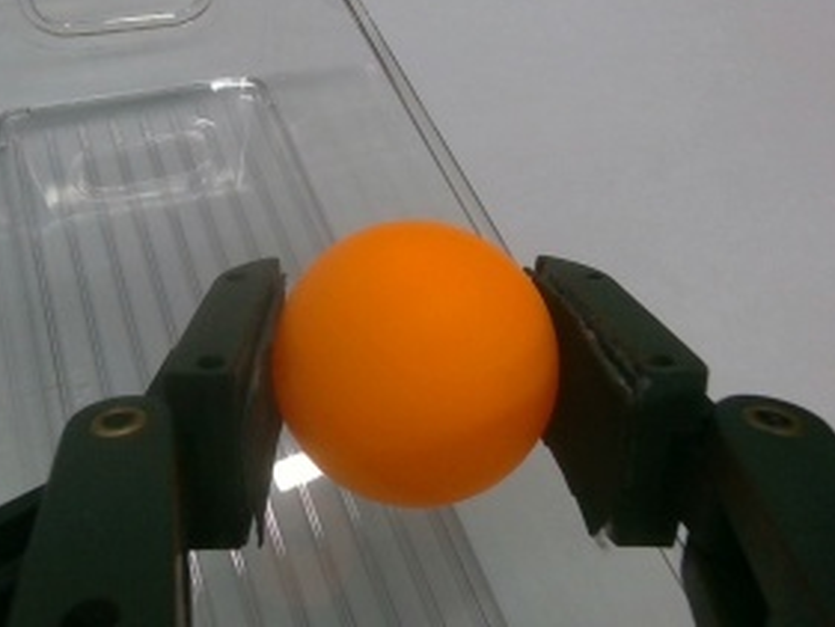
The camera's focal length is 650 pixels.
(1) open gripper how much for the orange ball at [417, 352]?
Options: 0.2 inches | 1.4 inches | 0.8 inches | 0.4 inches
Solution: 1.4 inches
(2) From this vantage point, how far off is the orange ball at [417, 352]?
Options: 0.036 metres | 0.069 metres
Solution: 0.069 metres
